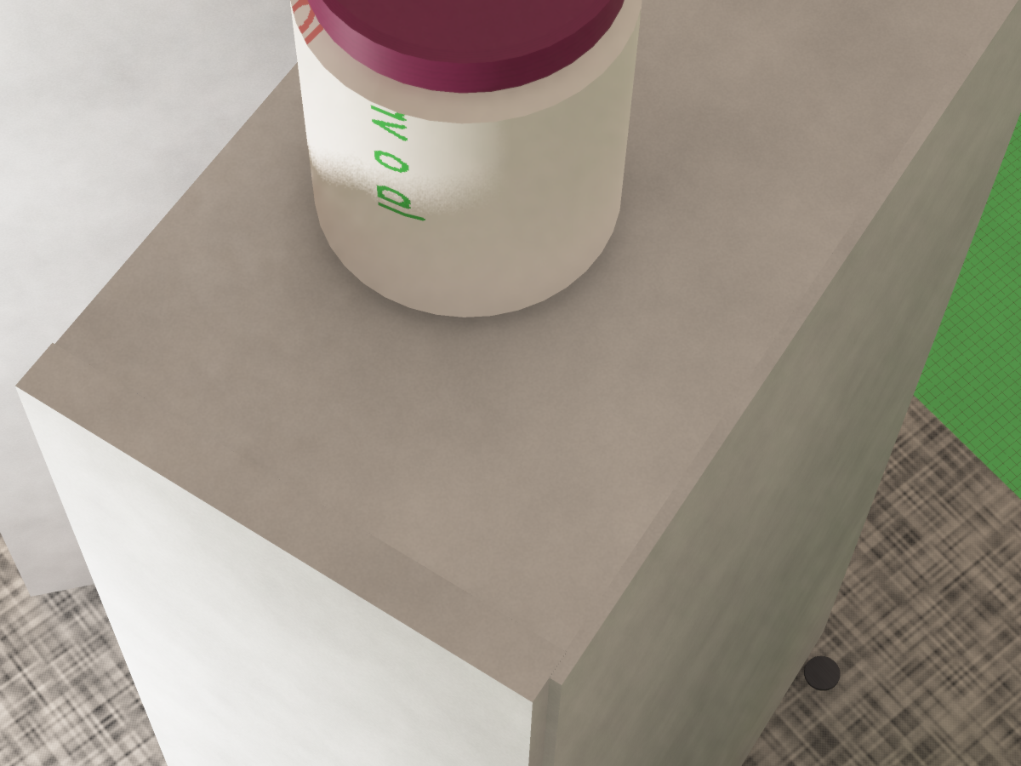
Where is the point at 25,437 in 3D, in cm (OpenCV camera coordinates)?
(-24.2, 2.7, 105.6)

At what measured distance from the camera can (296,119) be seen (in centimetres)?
59.7

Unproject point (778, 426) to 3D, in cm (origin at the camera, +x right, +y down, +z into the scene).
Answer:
(7.9, 1.3, 62.7)

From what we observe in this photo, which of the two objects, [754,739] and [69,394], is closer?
[69,394]

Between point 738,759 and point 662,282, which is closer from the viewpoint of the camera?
point 662,282

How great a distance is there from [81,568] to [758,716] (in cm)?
39.0

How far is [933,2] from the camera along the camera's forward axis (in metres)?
0.620

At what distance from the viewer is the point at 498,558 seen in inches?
21.00

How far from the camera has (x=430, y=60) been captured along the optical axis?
1.540 ft

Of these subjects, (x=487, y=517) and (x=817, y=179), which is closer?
(x=487, y=517)

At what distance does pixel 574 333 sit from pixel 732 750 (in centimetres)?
54.8

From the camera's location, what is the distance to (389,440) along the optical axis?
549 mm

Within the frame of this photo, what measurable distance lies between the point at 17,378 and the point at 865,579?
50.8 cm

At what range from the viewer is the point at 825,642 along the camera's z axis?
1.213 m

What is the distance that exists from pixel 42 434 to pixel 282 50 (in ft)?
0.987

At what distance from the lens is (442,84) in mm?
477

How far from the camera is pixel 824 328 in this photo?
607mm
